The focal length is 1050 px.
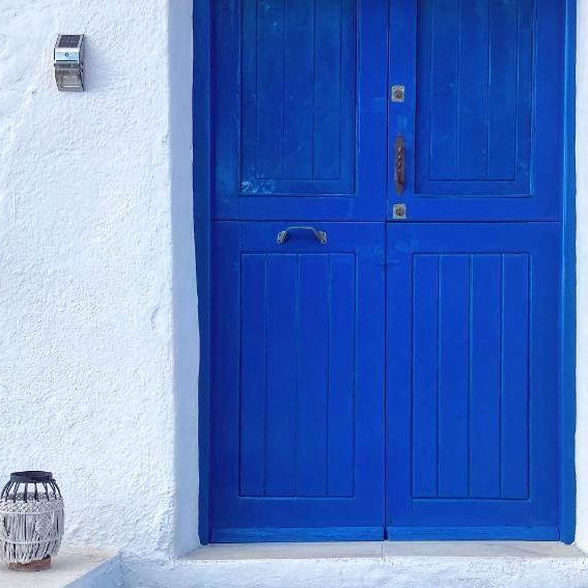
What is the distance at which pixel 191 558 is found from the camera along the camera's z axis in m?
3.31

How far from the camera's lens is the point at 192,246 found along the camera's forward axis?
3423 mm

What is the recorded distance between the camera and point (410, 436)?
345 centimetres

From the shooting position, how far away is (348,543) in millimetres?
3430

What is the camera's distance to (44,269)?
332 cm

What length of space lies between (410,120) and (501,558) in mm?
1421

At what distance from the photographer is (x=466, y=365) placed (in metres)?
3.44

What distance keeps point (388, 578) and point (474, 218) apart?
1.18 meters

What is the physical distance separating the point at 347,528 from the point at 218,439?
20.5 inches

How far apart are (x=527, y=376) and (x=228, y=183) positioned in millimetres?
1175

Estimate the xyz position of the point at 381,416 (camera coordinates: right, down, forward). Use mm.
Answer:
(288, 404, 3458)

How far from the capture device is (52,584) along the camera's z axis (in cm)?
288

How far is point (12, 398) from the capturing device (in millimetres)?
3325

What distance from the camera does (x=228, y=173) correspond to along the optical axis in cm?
348

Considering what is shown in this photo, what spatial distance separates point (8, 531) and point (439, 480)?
1.35 m

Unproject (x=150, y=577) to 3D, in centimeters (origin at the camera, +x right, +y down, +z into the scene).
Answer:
(-44, 87, 327)

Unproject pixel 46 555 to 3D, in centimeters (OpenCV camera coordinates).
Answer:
(-70, 74, 304)

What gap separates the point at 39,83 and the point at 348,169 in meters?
1.01
